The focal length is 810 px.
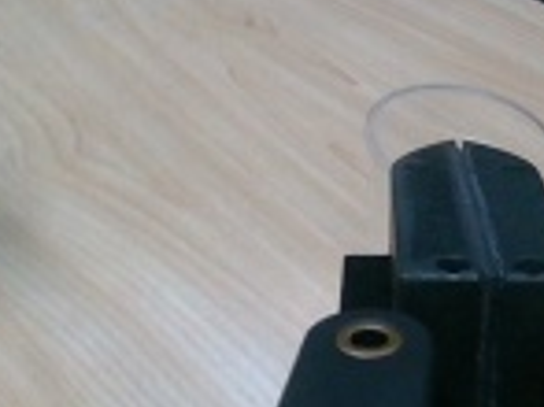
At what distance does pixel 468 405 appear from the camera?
8.2cm

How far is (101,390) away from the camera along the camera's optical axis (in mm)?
308

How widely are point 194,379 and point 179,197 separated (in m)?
0.107

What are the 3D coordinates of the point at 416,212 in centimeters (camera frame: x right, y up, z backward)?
(1.7, -0.1, -9.5)

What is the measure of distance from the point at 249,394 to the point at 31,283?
0.107 m

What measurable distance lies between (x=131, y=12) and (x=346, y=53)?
5.57 inches

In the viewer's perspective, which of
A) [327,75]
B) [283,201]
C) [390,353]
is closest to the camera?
[390,353]

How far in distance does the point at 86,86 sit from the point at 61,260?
0.136m

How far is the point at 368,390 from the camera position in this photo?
0.215 feet

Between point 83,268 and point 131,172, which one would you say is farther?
point 131,172

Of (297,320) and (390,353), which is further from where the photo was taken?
(297,320)

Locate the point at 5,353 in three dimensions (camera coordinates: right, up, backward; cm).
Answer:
(-9.9, -5.6, -32.0)

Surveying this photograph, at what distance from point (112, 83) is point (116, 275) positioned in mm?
152

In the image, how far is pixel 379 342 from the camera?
0.242ft

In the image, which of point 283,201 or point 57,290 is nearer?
point 57,290

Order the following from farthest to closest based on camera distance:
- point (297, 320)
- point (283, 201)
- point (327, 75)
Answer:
point (327, 75)
point (283, 201)
point (297, 320)

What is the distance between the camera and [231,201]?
15.45 inches

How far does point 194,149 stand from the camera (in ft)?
1.384

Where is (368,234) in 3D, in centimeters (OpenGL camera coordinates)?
(4.6, -1.5, -37.8)

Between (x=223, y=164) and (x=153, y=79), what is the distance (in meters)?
0.088

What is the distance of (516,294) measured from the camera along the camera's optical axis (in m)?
0.079

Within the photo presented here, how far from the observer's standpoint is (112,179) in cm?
40.1

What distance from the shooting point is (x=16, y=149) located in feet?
1.366
